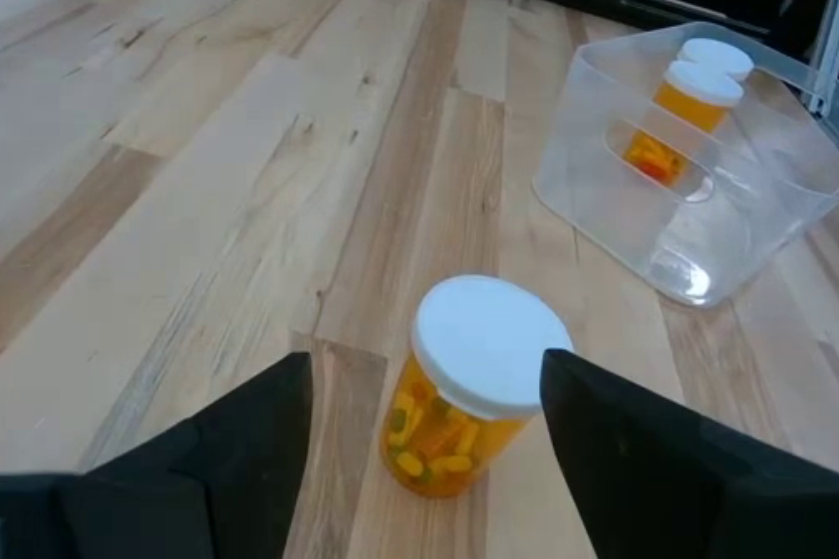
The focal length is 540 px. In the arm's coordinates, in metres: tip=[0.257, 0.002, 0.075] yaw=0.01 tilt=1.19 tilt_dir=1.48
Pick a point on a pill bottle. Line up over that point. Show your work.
Pill bottle: at (488, 328)
Going straight down, the gripper lands at: (349, 550)
Error right in the image ≈ 0.025 m
Error up in the image ≈ 0.037 m
Image right, in the arm's axes = (cos(yaw), sin(yaw)) = (cos(0.01), sin(0.01)) = (1.000, 0.010)
Image up, in the arm's axes = (-sin(yaw), cos(yaw)) = (-0.010, 1.000)
Move = error right * image right + error up * image up = 0.025 * (1.000, 0.010) + 0.037 * (-0.010, 1.000) = (0.025, 0.037) m
Goal = tip + move = (0.257, 0.002) + (0.025, 0.037) = (0.282, 0.039) m
Distance to move = sqrt(0.025^2 + 0.037^2) = 0.045 m
Already lined up (within 0.02 m)? 0.045 >= 0.02, so no
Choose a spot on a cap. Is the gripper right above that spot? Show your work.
Cap: at (709, 52)
Going straight down, the gripper lands at: (349, 550)
Error right in the image ≈ 0.207 m
Error up in the image ≈ 0.292 m
Image right, in the arm's axes = (cos(yaw), sin(yaw)) = (cos(0.01), sin(0.01)) = (1.000, 0.010)
Image up, in the arm's axes = (-sin(yaw), cos(yaw)) = (-0.010, 1.000)
Move = error right * image right + error up * image up = 0.207 * (1.000, 0.010) + 0.292 * (-0.010, 1.000) = (0.204, 0.294) m
Goal = tip + move = (0.257, 0.002) + (0.204, 0.294) = (0.461, 0.296) m
Distance to move = sqrt(0.204^2 + 0.294^2) = 0.358 m
Lined up (within 0.02 m)? 0.358 >= 0.02, so no
